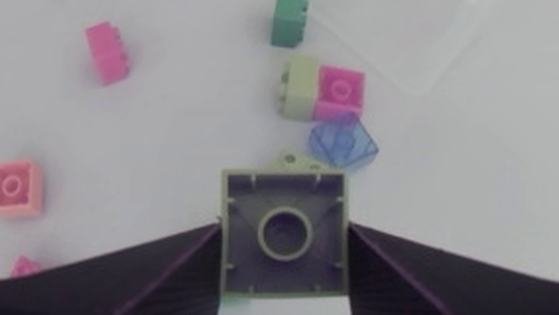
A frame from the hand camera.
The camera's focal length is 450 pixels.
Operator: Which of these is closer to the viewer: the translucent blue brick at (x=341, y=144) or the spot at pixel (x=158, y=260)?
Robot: The spot at pixel (x=158, y=260) is nearer.
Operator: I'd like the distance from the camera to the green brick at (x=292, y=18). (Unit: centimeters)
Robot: The depth is 30.5 cm.
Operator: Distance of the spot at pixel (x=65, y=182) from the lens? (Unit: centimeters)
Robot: The depth is 27.0 cm.
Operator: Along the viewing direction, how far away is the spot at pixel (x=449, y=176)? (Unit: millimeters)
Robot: Its depth is about 294 mm.
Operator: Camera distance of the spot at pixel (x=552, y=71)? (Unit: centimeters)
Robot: The camera is 34.7 cm from the spot at pixel (x=552, y=71).
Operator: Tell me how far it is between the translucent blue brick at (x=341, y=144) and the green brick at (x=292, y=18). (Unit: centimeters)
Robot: roughly 9.9 cm
